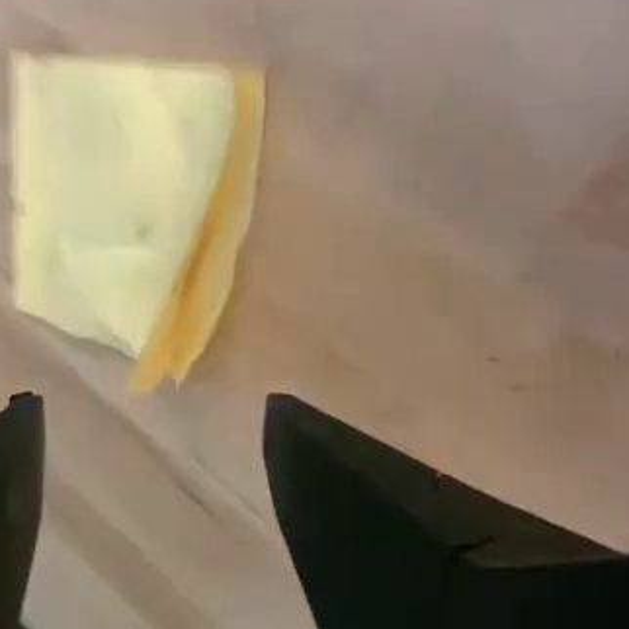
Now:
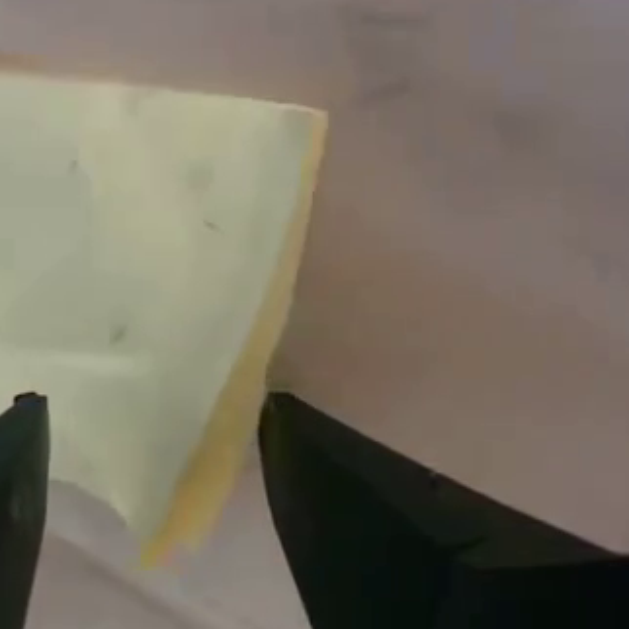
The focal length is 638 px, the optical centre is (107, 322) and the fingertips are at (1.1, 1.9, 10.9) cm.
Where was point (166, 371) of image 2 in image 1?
[167, 256]
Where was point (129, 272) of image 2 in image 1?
[148, 190]
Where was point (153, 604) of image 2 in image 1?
[148, 443]
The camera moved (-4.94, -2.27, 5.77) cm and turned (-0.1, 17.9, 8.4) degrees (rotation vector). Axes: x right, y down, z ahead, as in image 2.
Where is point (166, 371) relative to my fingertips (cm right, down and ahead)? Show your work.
In image 1: (167, 256)
Lens distortion: small
Corrected for the turn = (167, 256) rotated by (0.1, -17.9, -8.4) degrees = (-45, 260)
Shift in x = -45 - 166 = -211 px
Pixels from centre = -45 - 107 = -152 px
Depth = (focal length · move right - pixels from centre · move ahead) / shift = (638 · (-4.94) - (-152) · 5.77) / (-211) = (-3151.72 - (-877.04)) / (-211) = -2274.68 / (-211) = 10.8 cm
Right of the camera = (x - centre x) · depth / focal length = (166 - 107) · 10.8 / 638 = 1.0 cm
Down from the camera = (y - centre y) · depth / focal length = (371 - 322) · 10.8 / 638 = 0.8 cm
Offset = (right, down, depth) - fingertips = (1.0, 0.8, 10.8) - (1.1, 1.9, 10.9) = (-0.1, -1.1, -0.1) cm
Between the fingers? yes
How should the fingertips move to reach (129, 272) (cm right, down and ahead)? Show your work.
In image 1: (148, 190)
Lens distortion: small
Corrected for the turn = (148, 190) rotated by (0.1, -17.9, -8.4) degrees = (-75, 195)
Shift in x = -75 - 129 = -204 px
Pixels from centre = -75 - 107 = -182 px
Depth = (focal length · move right - pixels from centre · move ahead) / shift = (638 · (-4.94) - (-182) · 5.77) / (-204) = (-3151.72 - (-1050.14)) / (-204) = -2101.58 / (-204) = 10.3 cm
Right of the camera = (x - centre x) · depth / focal length = (129 - 107) · 10.3 / 638 = 0.4 cm
Down from the camera = (y - centre y) · depth / focal length = (272 - 322) · 10.3 / 638 = -0.8 cm
Offset = (right, down, depth) - fingertips = (0.4, -0.8, 10.3) - (1.1, 1.9, 10.9) = (-0.7, -2.7, -0.6) cm
Between the fingers? no
